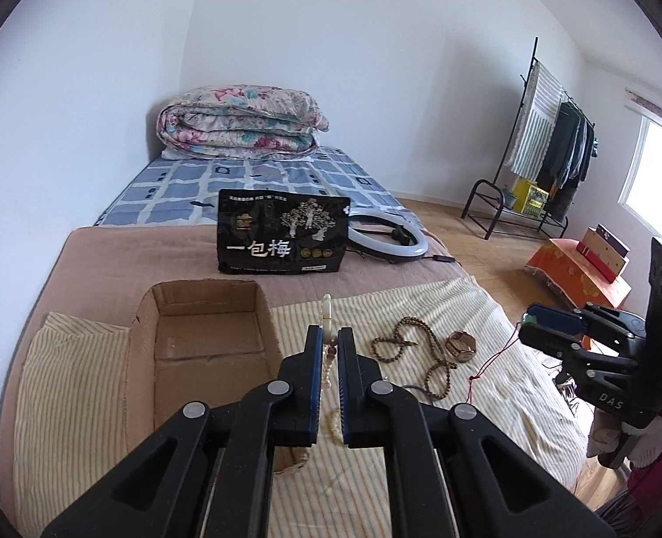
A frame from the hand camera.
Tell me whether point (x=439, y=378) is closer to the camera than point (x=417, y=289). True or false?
true

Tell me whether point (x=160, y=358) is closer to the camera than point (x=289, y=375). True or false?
false

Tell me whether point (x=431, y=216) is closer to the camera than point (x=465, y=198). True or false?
true

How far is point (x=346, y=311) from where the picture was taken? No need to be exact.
45 cm

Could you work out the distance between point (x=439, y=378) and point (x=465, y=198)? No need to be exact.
223 cm

